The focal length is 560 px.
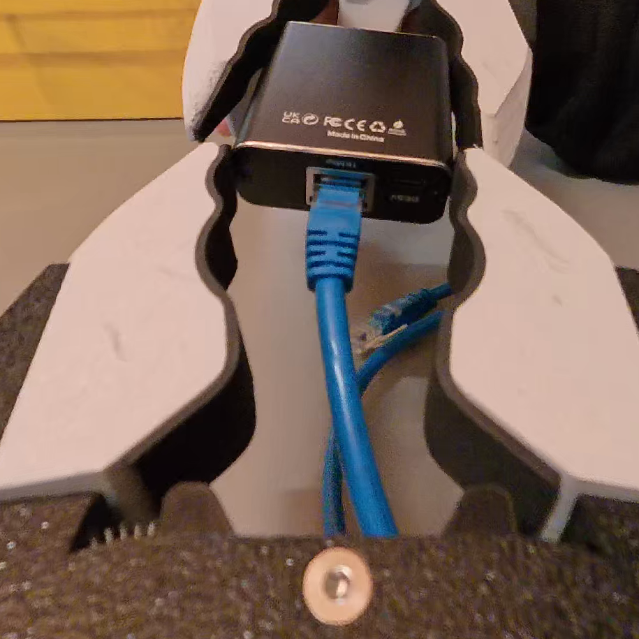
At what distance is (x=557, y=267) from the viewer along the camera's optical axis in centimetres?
8.9

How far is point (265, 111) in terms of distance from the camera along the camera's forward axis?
131 mm

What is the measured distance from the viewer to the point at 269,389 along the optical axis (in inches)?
8.87

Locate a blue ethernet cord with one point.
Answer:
[343, 350]

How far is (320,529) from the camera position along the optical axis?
0.191m

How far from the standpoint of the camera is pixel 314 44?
5.78 inches

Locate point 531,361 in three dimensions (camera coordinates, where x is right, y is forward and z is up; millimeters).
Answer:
(28, 76, -5)

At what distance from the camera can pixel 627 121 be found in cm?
27.3

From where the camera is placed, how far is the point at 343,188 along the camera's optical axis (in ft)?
0.417

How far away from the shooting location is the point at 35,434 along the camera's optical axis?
0.071m
